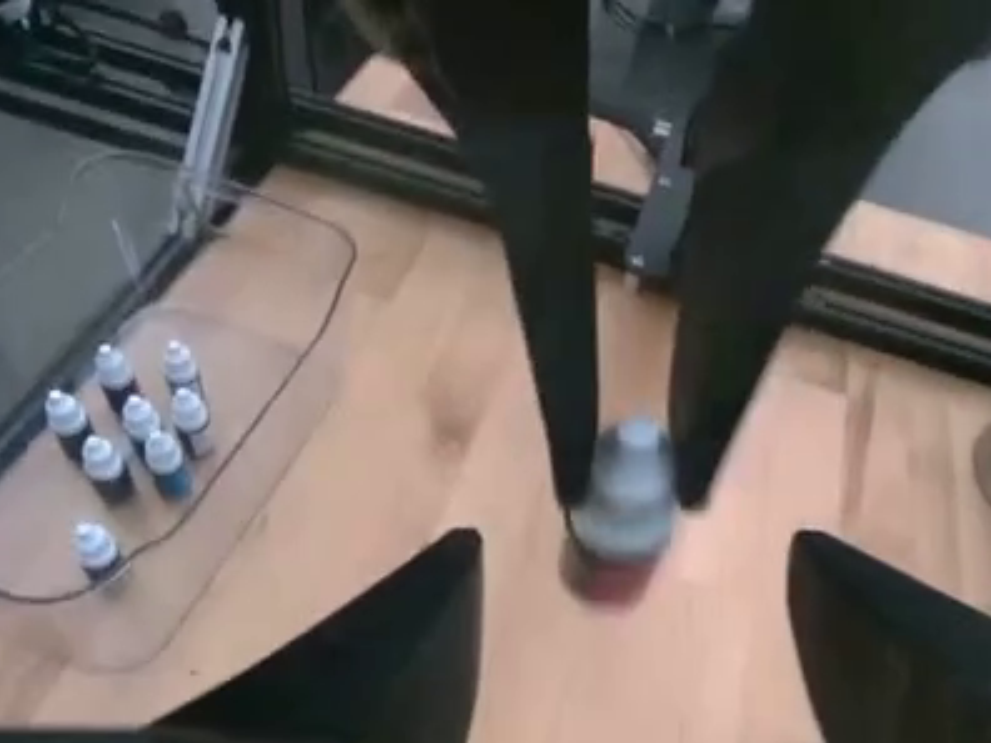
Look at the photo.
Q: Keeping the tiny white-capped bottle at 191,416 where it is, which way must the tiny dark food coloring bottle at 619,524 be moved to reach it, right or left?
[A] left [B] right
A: [A]
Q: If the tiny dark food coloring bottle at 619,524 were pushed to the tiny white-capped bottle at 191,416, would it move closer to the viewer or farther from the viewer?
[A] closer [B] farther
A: [B]
